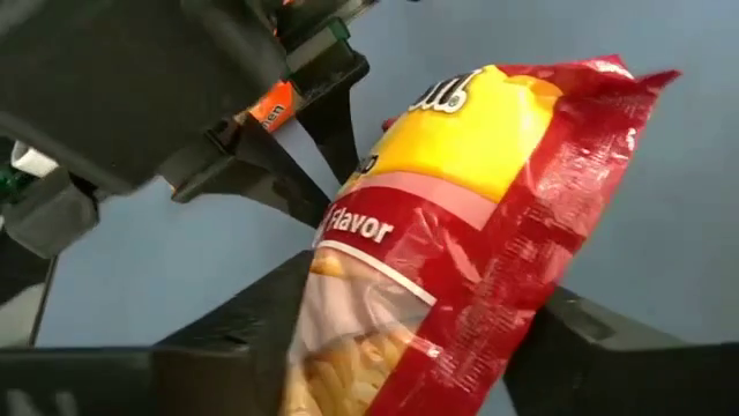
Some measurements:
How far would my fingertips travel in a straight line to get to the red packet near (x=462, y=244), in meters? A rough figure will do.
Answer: about 0.04 meters
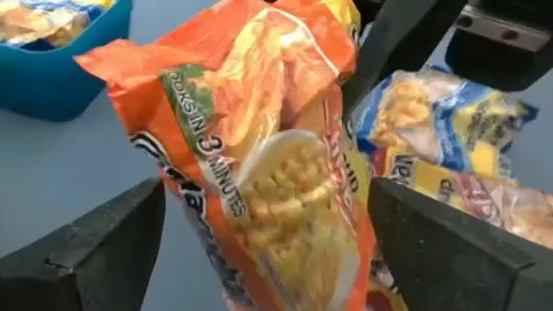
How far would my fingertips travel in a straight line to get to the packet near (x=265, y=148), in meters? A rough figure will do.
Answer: about 0.03 meters
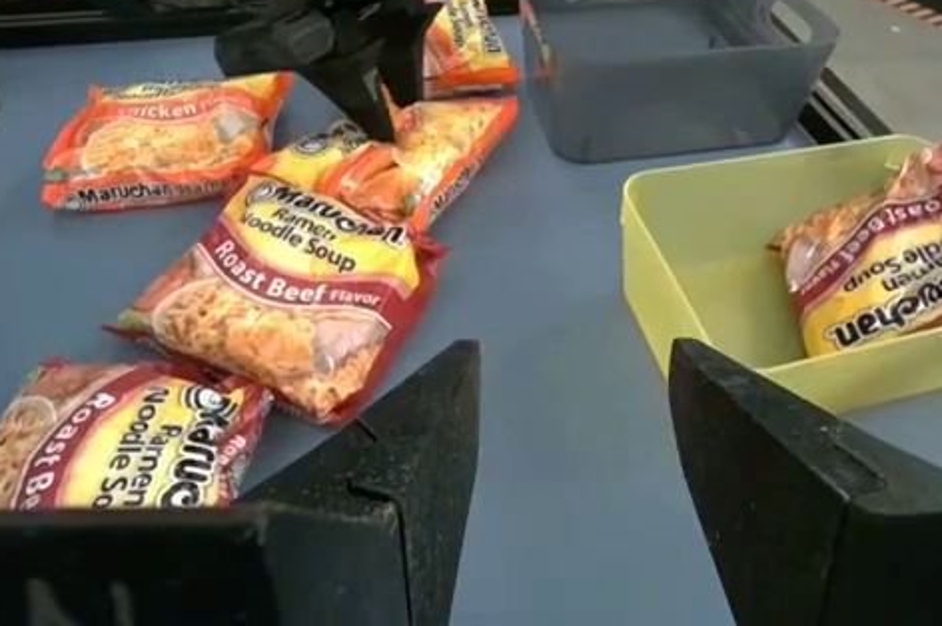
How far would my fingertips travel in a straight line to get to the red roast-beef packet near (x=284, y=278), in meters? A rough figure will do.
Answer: about 0.23 meters
